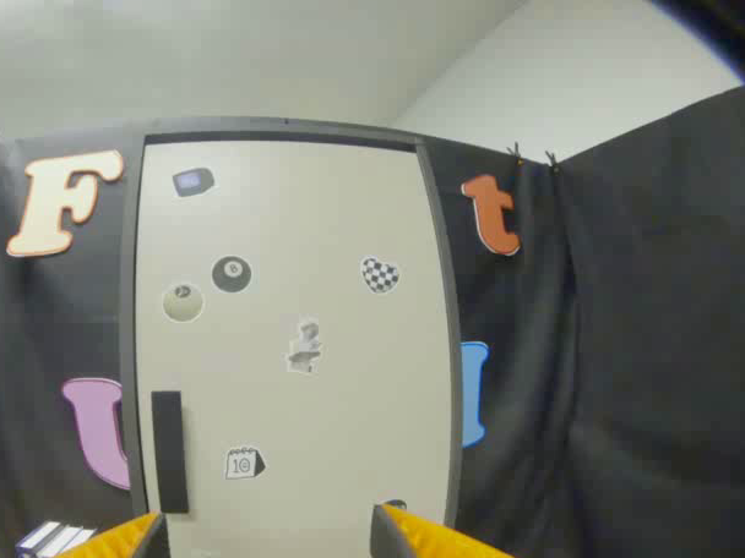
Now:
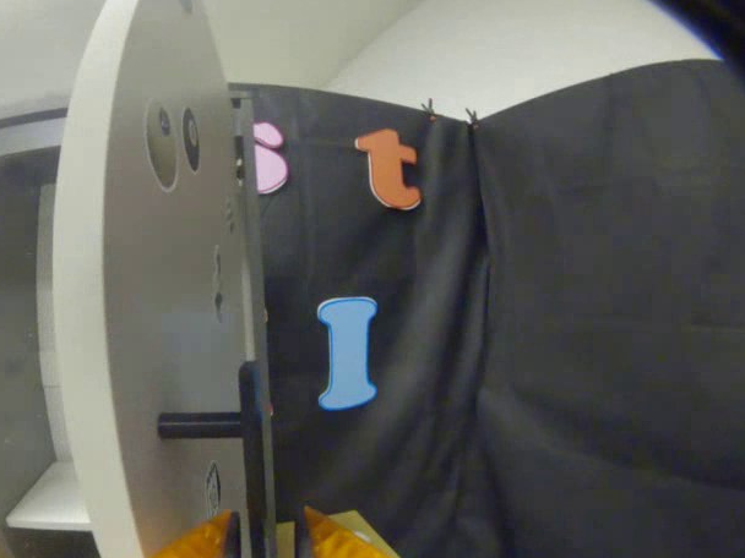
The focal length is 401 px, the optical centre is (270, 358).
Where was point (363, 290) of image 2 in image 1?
[476, 335]
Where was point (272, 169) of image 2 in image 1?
hidden
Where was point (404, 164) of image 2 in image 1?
[504, 210]
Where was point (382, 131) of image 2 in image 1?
[482, 177]
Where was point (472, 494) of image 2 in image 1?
[561, 524]
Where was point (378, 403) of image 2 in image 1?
[486, 443]
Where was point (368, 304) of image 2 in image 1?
[481, 348]
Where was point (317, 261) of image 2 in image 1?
hidden
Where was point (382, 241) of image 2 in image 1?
[491, 286]
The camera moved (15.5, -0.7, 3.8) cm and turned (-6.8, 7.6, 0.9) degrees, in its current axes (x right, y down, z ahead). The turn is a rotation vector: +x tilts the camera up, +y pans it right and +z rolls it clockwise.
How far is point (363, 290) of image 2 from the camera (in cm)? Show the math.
Same point in image 1: (476, 335)
Lens distortion: too large to triangulate
Estimated depth ≈ 84.3 cm
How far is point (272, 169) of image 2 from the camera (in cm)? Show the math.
Same point in image 1: hidden, so can't triangulate
Estimated depth ≈ 76.4 cm
